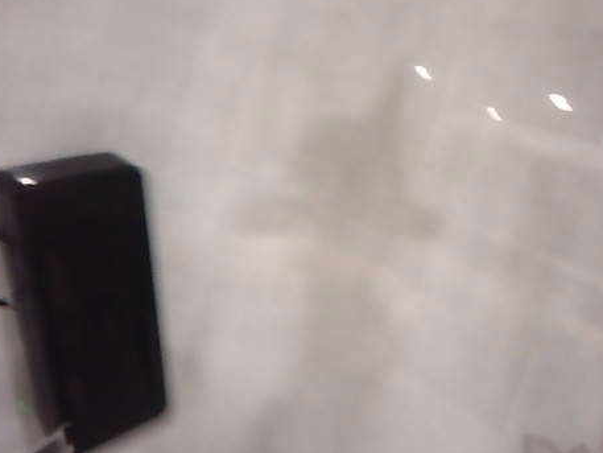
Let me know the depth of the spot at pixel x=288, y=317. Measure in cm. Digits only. 32.7
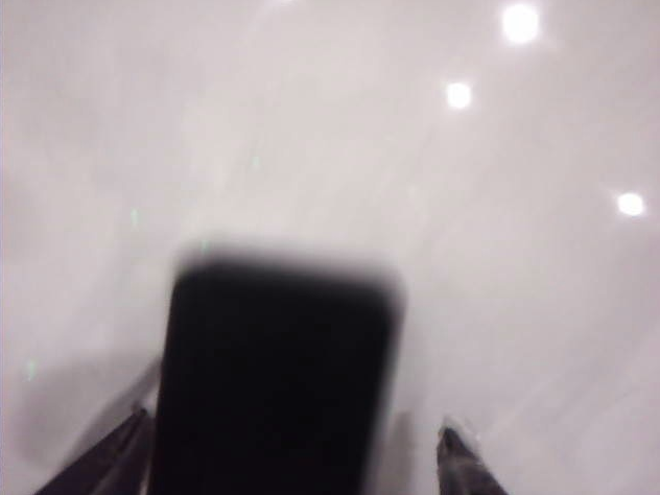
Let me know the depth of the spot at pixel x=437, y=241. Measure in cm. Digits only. 13.0
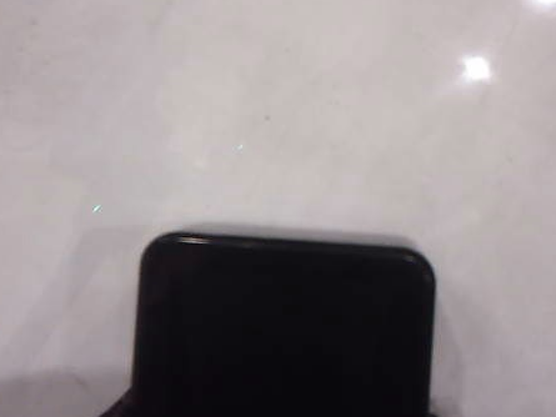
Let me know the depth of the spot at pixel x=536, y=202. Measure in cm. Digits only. 10.6
